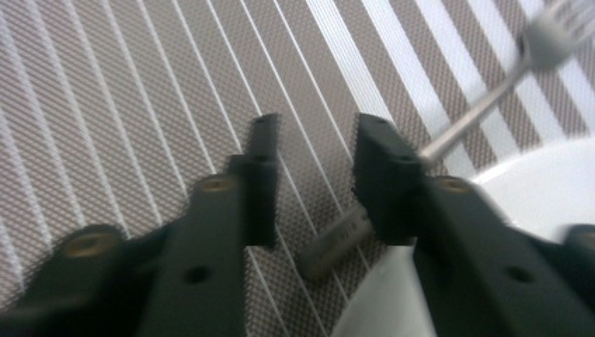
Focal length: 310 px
[request] Kindly provide the distance between point (296,193) and the fork at (479,106). Roughly is fine. Tell me briefly.
[reply] Just about 9 centimeters.
[request] Please tell me the depth of the fork at (479,106) as seen from the camera. Roughly is fine. Tell me briefly.
[reply] I'd estimate 13 centimeters.
[request] Calculate the distance from point (169,62) to point (104,215). Roughly is fine. Tell me briefly.
[reply] I get 6 centimeters.
[request] How far from the camera would you say point (142,225) is? Roughly is fine. Tell me briefly.
[reply] I'd say 11 centimeters.
[request] In this picture, how far from the camera is point (169,62)? Roughly is fine. Tell me briefly.
[reply] 12 centimeters or so.
[request] Is point (403,163) located more distant from the camera compared to point (104,215)?
[reply] No.
[request] Roughly how far is point (477,91) from point (403,163) in the actual scene? Roughly is fine. Tell me briefly.
[reply] 8 centimeters
[request] Determine the distance from point (487,83) to point (142,225). Roughly is fine. Tell me briefly.
[reply] About 15 centimeters, straight-line.
